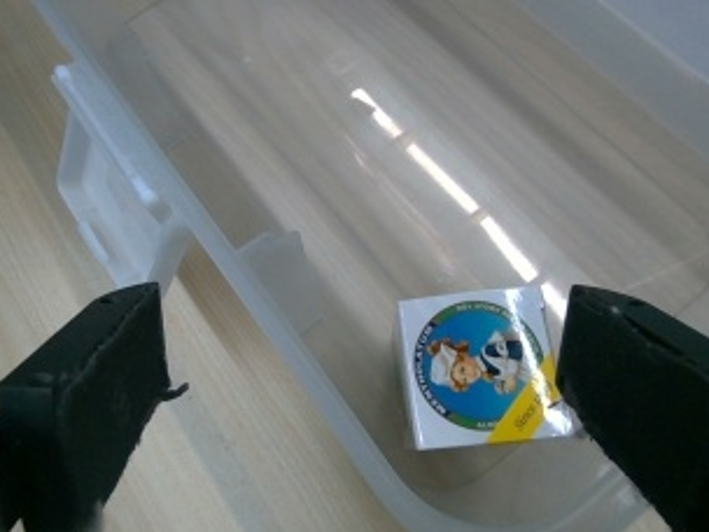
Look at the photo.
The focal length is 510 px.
the round printed sticker width estimate: 3 cm.
estimated depth of the round printed sticker: 15 cm.
the Mentholatum box distance to camera: 15 cm.
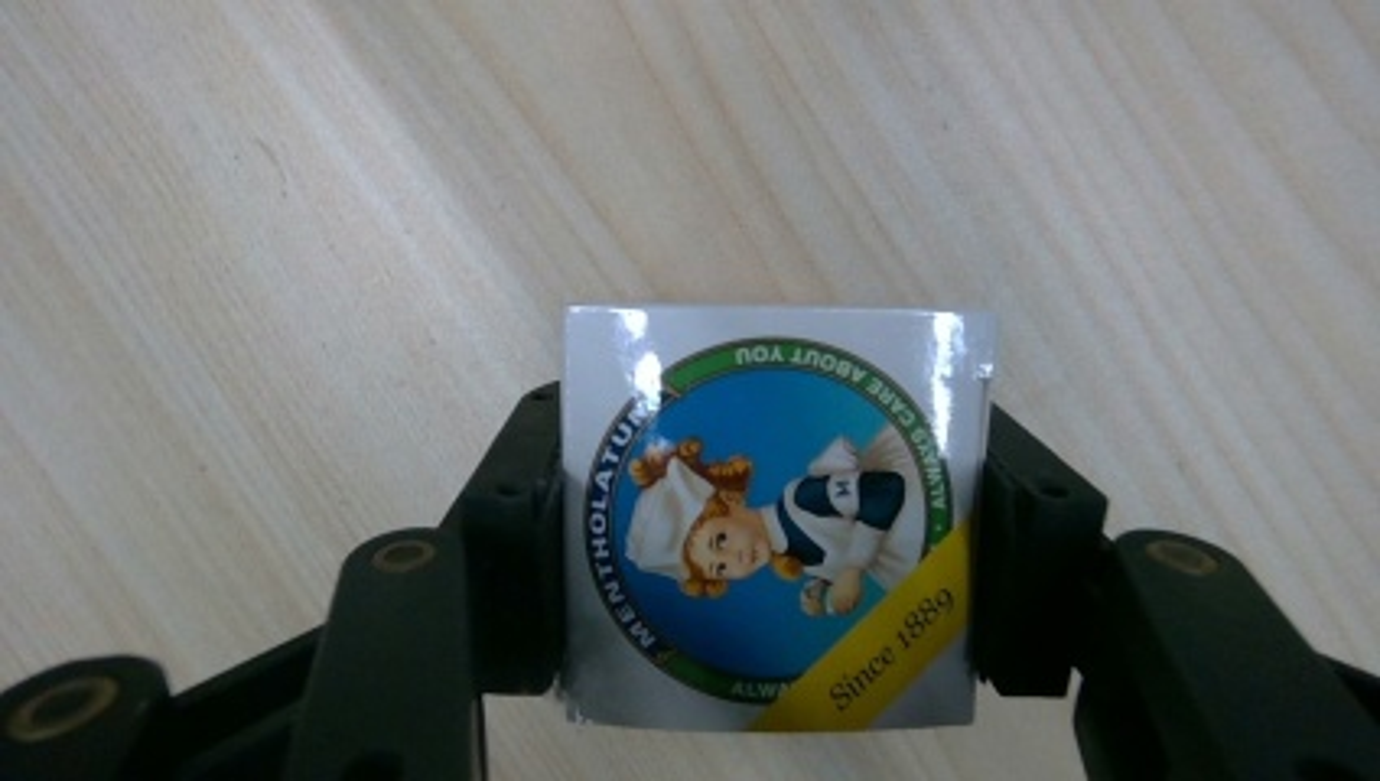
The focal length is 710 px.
the little square Mentholatum box width estimate: 4 cm.
estimated depth of the little square Mentholatum box: 8 cm.
